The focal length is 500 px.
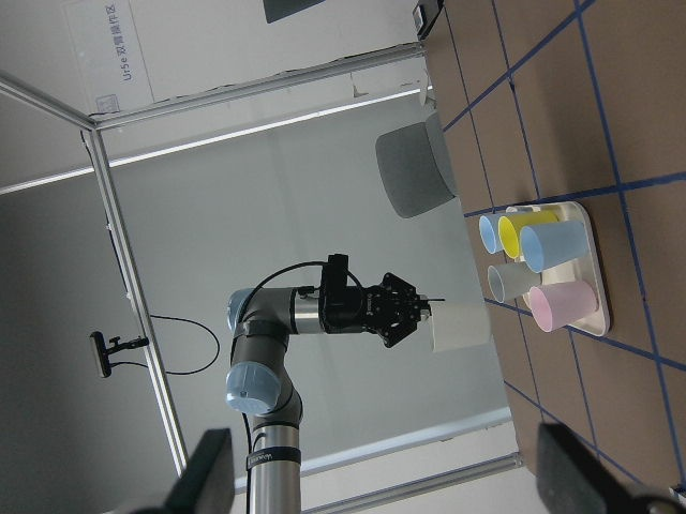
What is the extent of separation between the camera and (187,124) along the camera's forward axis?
2.369 metres

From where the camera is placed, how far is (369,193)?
7.826 ft

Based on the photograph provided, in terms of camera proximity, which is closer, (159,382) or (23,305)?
(159,382)

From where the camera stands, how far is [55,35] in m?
2.345

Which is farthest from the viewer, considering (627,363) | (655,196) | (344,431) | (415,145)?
(344,431)

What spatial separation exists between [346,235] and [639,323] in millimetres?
1750

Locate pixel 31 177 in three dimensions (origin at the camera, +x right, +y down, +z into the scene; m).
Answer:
(-1.503, -0.363, 2.336)

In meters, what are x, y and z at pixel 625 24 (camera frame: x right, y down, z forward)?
(0.320, -0.266, 0.570)

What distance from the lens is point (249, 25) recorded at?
7.789 feet

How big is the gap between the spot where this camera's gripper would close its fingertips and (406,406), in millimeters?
2304

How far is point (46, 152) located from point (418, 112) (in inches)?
70.13

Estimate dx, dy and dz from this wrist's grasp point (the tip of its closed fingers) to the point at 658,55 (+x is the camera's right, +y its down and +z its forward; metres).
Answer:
(0.324, -0.275, 0.372)

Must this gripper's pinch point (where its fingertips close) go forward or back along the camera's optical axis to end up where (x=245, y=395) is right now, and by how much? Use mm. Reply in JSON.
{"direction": "forward", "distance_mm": 513}

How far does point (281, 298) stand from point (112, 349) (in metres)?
0.746

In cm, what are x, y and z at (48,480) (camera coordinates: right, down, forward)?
(-143.9, 108.7, 235.7)

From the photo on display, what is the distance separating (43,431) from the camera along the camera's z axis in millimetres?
2354

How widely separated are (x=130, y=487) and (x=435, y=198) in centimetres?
198.2

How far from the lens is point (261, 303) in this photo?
755mm

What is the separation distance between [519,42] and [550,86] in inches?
4.55

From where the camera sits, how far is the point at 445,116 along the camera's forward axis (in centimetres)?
131.7

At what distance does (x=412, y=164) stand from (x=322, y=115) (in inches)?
21.62

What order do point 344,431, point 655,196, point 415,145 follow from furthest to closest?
point 344,431 → point 415,145 → point 655,196

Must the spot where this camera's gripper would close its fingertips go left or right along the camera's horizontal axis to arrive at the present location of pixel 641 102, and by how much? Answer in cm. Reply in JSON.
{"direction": "right", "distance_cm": 33.0}

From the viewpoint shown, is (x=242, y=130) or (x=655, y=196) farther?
(x=242, y=130)

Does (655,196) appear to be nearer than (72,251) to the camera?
Yes

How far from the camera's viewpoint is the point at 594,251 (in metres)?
0.752

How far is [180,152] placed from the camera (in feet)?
7.767
